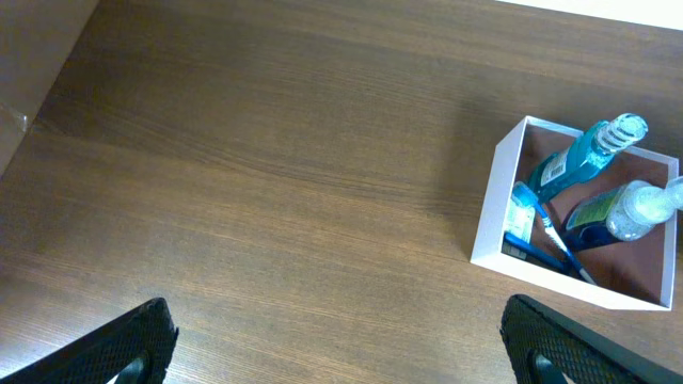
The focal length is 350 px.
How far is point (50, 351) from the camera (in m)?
0.447
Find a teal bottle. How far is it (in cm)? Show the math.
Position in the image: (572, 165)
Edges: (534, 192), (641, 118)
Size in the image = √((641 - 534)² + (192 - 118)²) = 130 px
True size ≈ 15.9 cm
Depth = focal length · true size / size in the image = 350 · 15.9 / 130 = 42.8 cm
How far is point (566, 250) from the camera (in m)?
0.469
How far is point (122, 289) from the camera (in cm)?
47.1
